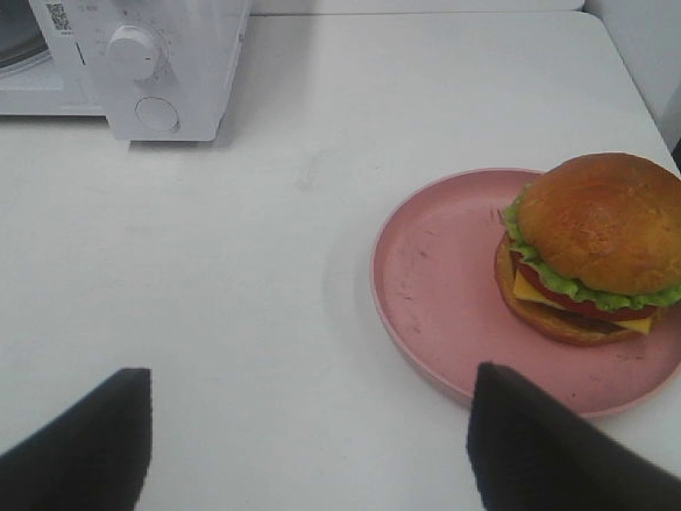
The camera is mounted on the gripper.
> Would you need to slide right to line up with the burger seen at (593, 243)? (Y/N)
Y
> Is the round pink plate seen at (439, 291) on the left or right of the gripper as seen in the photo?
Right
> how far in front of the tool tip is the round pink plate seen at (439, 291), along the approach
27.8 cm
